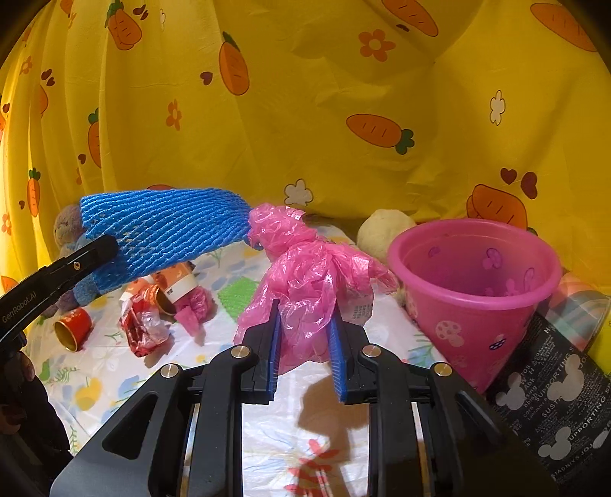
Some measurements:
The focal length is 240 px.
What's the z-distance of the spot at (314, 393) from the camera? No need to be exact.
20cm, roughly.

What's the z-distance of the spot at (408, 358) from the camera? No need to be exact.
21cm, roughly.

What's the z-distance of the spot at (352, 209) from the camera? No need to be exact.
55cm, roughly.

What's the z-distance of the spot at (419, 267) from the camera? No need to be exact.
33cm, roughly.

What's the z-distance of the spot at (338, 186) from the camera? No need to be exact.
52cm, roughly.

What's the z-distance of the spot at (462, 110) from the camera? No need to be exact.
36cm, roughly.

